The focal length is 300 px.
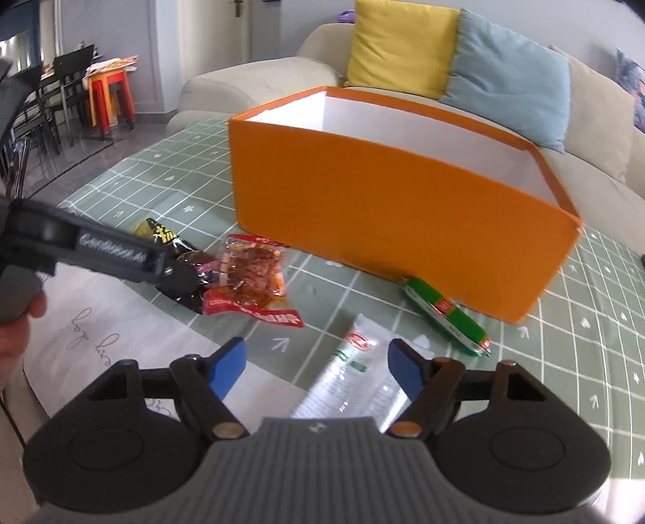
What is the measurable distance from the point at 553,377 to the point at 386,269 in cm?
18.1

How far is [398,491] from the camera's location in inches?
1.53

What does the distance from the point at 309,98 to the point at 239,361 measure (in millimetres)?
333

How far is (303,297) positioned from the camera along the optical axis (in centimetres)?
24.2

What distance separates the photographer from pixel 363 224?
0.231 meters

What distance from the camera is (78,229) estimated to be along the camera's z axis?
3.67 inches

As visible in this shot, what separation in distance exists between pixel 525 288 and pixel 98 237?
0.278 metres

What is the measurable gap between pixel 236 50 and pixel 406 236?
2.893 metres

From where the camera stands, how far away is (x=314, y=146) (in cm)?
20.3

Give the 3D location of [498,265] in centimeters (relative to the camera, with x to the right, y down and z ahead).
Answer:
(13.5, -0.5, 20.0)

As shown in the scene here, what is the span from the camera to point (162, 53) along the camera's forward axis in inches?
58.42

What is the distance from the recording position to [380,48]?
2.717 ft

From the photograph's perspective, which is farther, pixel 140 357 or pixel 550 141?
pixel 550 141

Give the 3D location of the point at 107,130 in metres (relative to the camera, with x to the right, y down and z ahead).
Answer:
(-1.619, -1.084, 1.700)

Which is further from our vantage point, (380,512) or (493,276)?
(493,276)

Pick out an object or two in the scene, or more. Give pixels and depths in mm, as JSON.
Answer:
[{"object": "beige sofa", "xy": [258, 77], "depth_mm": 715}, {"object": "white packet", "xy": [355, 379], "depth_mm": 181}, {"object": "white sheet", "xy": [121, 335], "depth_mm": 202}, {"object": "orange stool", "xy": [105, 97], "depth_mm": 1497}, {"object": "red packet", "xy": [250, 282], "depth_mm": 214}]

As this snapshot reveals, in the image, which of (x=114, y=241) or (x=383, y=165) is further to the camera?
(x=383, y=165)

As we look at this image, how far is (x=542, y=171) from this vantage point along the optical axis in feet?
0.789
